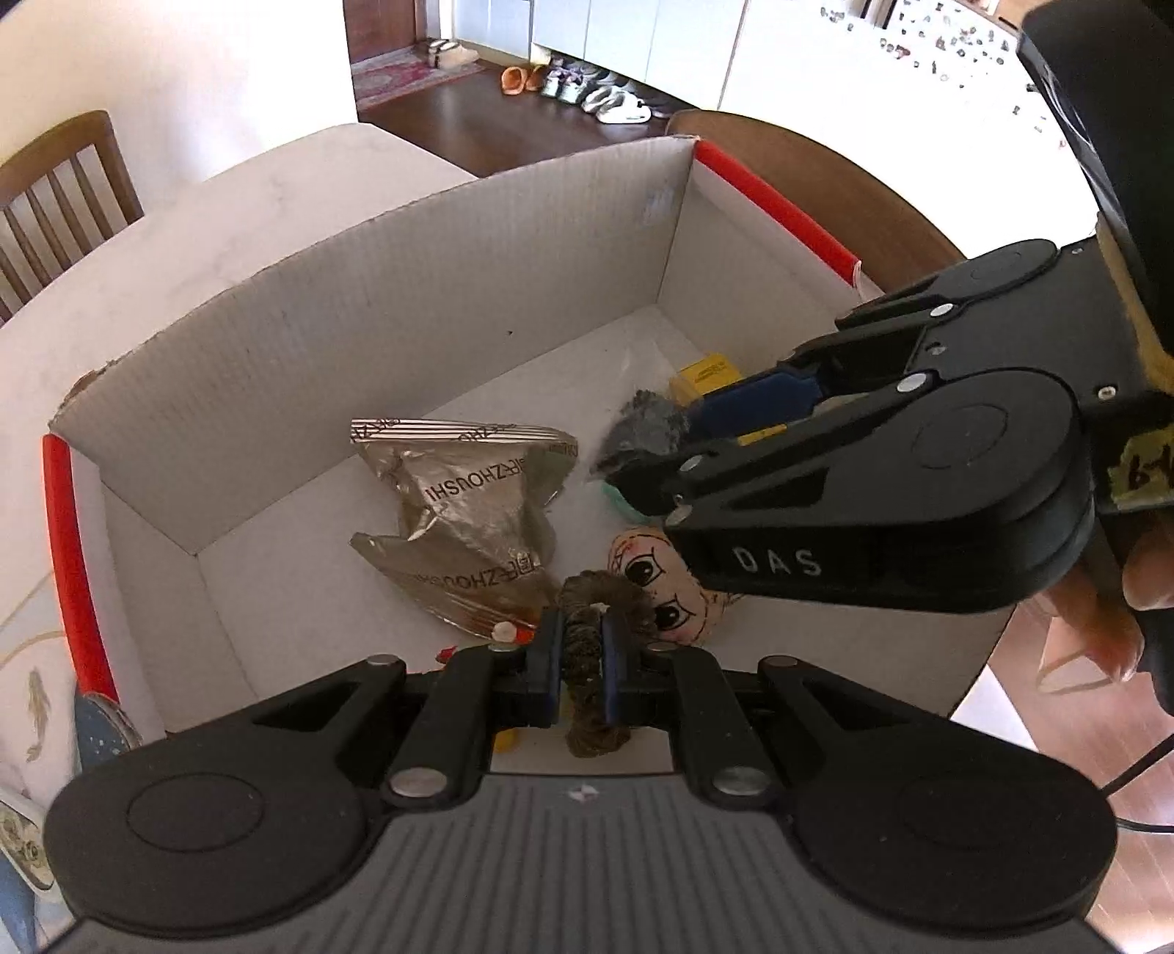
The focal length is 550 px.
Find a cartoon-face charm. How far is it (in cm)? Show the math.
Location: (642, 555)
Endpoints: (614, 541), (710, 630)
Size in the image = √((710 - 614)² + (630 - 541)²) = 131 px
Real size ≈ 5.0 cm
Distance = focal length · real size / size in the image = 550 · 5.0 / 131 = 21.0 cm
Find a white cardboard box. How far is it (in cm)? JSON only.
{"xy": [540, 293], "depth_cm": 23.3}
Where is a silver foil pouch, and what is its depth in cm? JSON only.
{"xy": [470, 551], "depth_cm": 18.3}
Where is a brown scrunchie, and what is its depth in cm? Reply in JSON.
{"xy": [580, 597], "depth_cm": 15.4}
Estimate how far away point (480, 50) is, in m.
2.03
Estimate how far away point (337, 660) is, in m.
0.20
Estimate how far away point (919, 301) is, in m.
0.13
